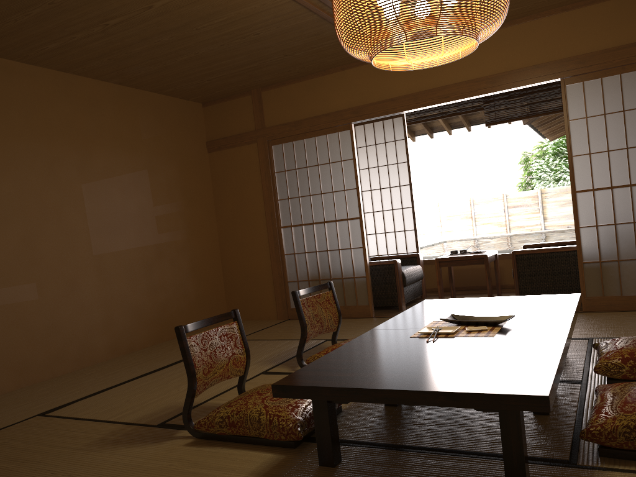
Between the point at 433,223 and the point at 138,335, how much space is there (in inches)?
360

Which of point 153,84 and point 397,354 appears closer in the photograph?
point 397,354

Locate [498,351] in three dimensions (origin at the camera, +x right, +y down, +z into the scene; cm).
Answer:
(73, 41, 223)

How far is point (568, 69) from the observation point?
4.47 metres

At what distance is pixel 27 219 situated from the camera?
4.28 meters

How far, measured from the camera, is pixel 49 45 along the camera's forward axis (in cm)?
405

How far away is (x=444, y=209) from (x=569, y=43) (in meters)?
8.51

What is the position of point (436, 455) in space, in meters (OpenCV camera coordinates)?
(0.46, 0.80, 2.15)

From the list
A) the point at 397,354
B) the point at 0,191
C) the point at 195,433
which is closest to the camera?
the point at 397,354

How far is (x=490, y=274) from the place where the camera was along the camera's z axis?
18.0 ft

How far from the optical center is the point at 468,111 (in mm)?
6578

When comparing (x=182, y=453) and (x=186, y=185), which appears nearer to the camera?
(x=182, y=453)

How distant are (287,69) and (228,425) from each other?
3.81m

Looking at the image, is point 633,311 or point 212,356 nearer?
point 212,356

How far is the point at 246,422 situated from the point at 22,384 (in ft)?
8.36

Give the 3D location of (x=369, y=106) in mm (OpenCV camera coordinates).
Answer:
(493, -1376, 5298)

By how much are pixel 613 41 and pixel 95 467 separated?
4.60m

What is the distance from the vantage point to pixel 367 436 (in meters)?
2.42

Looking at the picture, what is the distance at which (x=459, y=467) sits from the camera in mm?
2022

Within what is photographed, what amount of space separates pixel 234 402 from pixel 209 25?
9.13ft

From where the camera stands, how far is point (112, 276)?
4945mm

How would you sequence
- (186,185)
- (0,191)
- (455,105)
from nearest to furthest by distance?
1. (0,191)
2. (186,185)
3. (455,105)

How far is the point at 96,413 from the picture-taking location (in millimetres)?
3247
